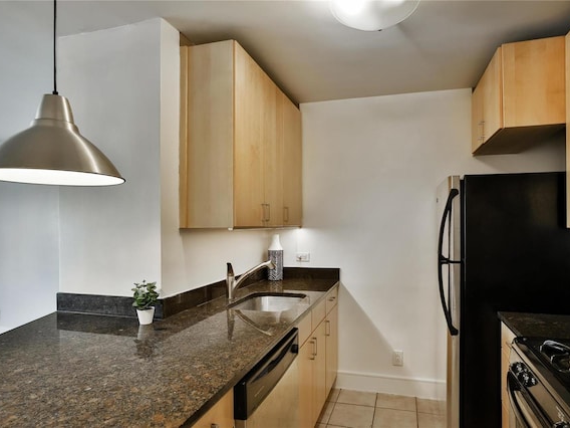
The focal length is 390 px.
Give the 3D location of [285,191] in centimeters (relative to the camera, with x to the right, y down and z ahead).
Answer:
(0, -16, 285)

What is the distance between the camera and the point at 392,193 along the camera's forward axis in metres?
3.17

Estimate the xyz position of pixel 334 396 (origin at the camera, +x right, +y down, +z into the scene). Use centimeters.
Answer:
(39, 142, 308)

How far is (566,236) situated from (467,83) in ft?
4.53

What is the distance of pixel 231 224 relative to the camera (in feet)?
6.54

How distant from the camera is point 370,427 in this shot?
8.61 ft

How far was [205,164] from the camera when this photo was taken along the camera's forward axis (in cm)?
204

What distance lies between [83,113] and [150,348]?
4.26 ft

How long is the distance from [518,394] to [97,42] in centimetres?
255

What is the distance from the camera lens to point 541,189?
6.83ft

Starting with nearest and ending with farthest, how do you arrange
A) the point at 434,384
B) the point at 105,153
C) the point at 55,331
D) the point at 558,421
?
the point at 558,421 → the point at 55,331 → the point at 105,153 → the point at 434,384

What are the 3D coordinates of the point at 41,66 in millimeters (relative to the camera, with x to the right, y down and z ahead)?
(-1560, -942, 2480)

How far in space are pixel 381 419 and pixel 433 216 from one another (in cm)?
152

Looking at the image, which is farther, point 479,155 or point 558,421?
point 479,155

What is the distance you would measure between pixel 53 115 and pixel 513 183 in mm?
2150

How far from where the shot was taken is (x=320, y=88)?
3001 millimetres

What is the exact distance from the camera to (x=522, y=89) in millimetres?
2132

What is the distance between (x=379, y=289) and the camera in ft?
10.4

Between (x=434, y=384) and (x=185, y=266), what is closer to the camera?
(x=185, y=266)

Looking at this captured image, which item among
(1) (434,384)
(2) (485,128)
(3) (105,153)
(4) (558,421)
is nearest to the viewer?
(4) (558,421)

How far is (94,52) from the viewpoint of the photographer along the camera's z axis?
6.64 ft

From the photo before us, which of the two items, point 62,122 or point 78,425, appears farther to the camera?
point 62,122

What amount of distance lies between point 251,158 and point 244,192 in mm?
227
